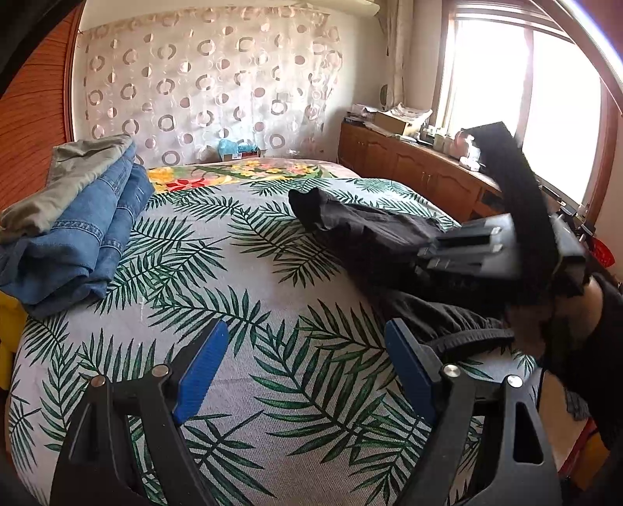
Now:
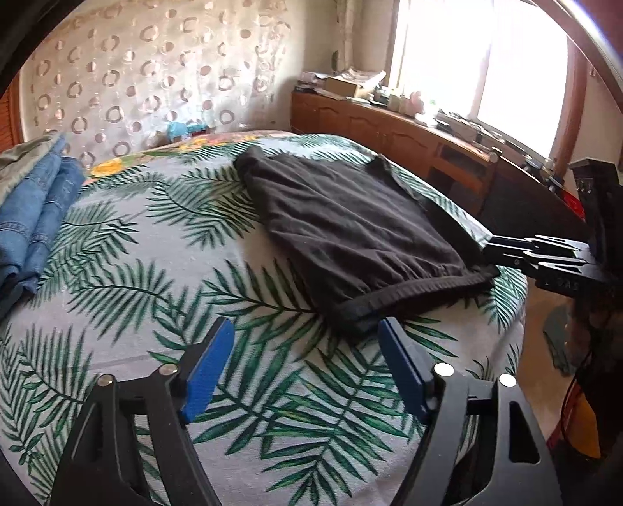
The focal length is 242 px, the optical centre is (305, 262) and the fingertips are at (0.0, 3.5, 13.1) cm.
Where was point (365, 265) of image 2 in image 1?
[435, 316]
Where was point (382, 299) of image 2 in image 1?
[446, 344]
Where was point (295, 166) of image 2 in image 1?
[365, 212]
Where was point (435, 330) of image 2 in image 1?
[478, 370]
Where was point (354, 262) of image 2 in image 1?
[427, 313]
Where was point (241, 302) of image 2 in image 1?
[335, 338]
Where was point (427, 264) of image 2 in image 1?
[477, 317]
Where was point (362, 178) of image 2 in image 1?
[424, 231]
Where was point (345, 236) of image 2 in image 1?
[419, 289]
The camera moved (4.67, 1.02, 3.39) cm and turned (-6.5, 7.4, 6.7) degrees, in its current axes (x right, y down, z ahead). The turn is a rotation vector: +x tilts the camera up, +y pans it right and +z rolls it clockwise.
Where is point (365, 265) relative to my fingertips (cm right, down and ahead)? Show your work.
Same point in image 1: (435, 316)
Lens distortion: too large to triangulate
Estimated depth ≈ 16.0 cm
Right of the camera = (x − centre x) × depth / focal length = (365 − 305) × 16.0 / 242 = 4.0 cm
Down from the camera = (y − centre y) × depth / focal length = (265 − 262) × 16.0 / 242 = 0.2 cm
From the fingertips = (right, down, depth) − fingertips = (4.0, 0.2, 16.0) − (0.0, 3.5, 13.1) = (4.0, -3.3, 2.9) cm
If I closed now, would that point be between the fingertips? no
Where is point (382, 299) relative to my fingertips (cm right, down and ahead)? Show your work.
Same point in image 1: (446, 344)
Lens distortion: too large to triangulate
Estimated depth ≈ 14.4 cm
Right of the camera ≈ 4.8 cm
Down from the camera ≈ 2.3 cm
From the fingertips = (right, down, depth) − fingertips = (4.8, 2.3, 14.4) − (0.0, 3.5, 13.1) = (4.8, -1.2, 1.3) cm
If I closed now, would that point be between the fingertips? no
